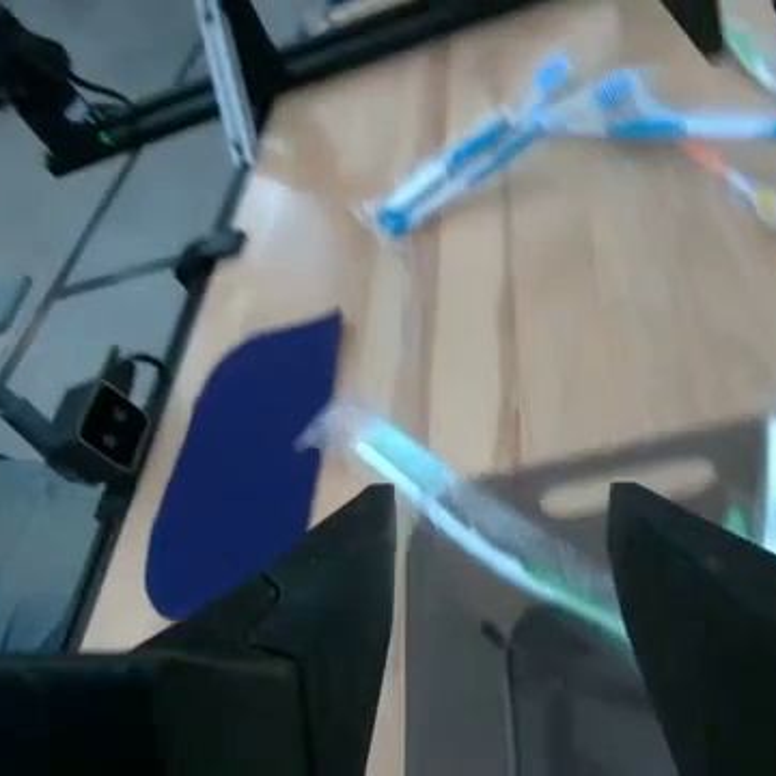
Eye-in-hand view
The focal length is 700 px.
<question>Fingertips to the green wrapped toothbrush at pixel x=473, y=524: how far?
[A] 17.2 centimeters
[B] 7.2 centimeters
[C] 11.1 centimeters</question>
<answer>C</answer>
